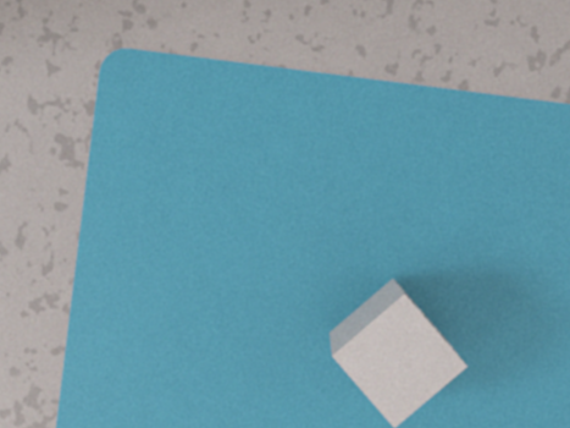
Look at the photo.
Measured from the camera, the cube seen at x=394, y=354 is 27.8 cm away.
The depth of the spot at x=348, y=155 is 31.1 cm.
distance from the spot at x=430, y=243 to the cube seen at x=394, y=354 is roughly 5.8 cm
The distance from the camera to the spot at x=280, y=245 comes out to 31.5 cm.
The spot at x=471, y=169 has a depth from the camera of 30.9 cm.
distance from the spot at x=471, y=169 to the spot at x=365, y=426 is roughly 12.5 cm
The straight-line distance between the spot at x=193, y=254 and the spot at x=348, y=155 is 8.3 cm.
